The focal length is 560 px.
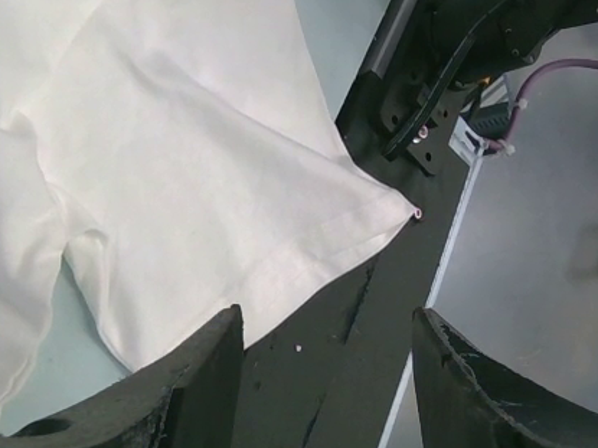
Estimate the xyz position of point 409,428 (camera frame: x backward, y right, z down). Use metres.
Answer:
(-0.373, 0.076, 0.139)

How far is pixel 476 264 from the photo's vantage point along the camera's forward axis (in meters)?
0.434

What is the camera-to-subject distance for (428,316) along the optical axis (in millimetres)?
133

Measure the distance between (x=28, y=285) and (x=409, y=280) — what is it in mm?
241

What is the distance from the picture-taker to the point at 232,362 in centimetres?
13.3

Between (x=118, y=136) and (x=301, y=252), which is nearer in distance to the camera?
(x=118, y=136)

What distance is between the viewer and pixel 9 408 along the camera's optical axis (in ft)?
0.748

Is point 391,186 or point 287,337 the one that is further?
point 391,186

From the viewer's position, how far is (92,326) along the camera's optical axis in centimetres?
25.2

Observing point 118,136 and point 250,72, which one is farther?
point 250,72

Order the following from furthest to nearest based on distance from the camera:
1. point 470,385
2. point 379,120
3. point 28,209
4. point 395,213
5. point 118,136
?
point 379,120 > point 395,213 > point 118,136 > point 28,209 > point 470,385

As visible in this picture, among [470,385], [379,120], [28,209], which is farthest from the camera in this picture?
[379,120]

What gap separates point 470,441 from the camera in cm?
8.5

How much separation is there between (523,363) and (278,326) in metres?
0.269

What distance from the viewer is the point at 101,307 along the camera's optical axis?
0.820ft

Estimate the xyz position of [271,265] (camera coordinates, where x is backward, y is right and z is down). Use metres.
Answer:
(-0.310, -0.015, 0.023)

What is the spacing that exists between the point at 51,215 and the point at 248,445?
15.7 centimetres

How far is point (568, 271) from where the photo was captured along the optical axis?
0.535 m

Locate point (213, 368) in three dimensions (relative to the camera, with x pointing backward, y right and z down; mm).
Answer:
(-112, -17, 29)

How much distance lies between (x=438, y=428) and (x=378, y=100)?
28.7 cm

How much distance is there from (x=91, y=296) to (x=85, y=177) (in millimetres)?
52

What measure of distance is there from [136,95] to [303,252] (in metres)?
0.121

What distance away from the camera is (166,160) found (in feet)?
0.913
